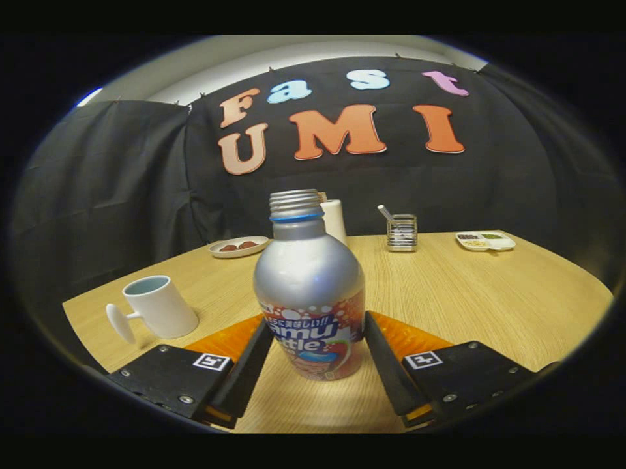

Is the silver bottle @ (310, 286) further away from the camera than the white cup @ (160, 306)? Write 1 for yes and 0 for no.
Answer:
0
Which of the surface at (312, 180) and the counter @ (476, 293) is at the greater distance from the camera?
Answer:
Farther: the surface at (312, 180)
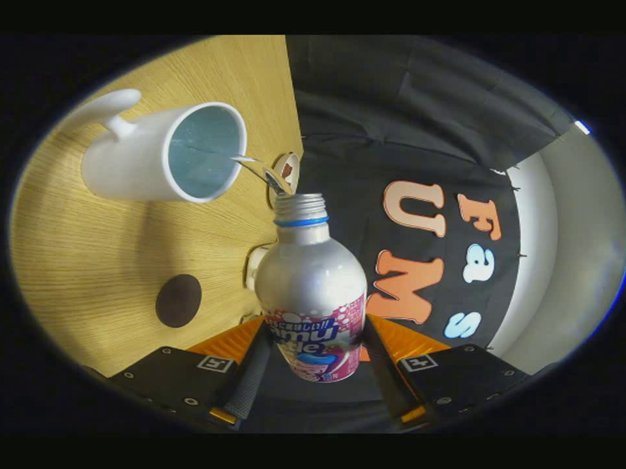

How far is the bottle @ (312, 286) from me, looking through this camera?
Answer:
0.099 m from the camera.
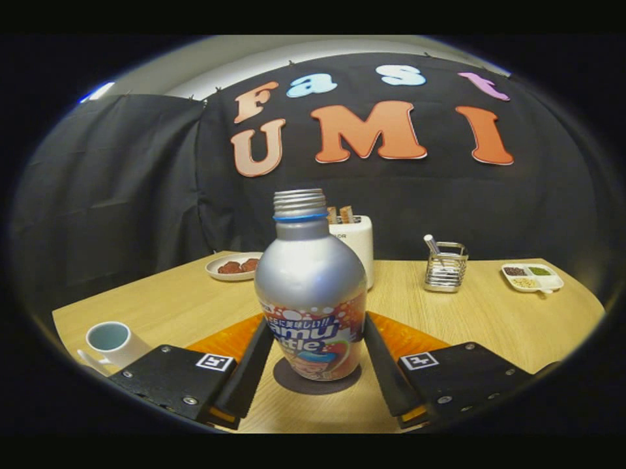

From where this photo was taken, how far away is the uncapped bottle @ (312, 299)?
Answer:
Maybe 0.101 m.
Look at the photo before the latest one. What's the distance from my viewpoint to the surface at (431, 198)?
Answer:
The surface at (431, 198) sits about 0.770 m away.
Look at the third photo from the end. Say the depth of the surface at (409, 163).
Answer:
Around 0.711 m.
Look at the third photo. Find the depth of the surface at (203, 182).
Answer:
Roughly 0.956 m.
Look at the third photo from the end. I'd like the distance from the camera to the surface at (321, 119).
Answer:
That's 0.761 m.
